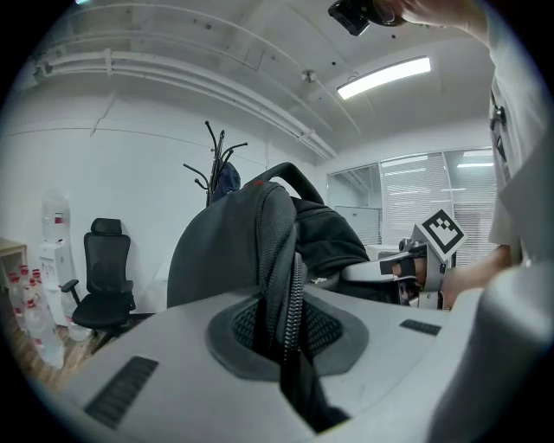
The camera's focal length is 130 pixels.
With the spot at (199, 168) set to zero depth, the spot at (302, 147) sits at 4.0 feet.
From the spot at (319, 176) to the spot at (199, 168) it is 7.7 feet.
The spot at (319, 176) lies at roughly 9.1 feet from the camera.
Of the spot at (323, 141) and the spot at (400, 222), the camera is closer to the spot at (400, 222).
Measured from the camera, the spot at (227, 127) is 5.1 feet away.
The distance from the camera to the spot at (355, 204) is 7.8 feet.
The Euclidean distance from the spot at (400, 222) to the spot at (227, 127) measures 9.9 feet.
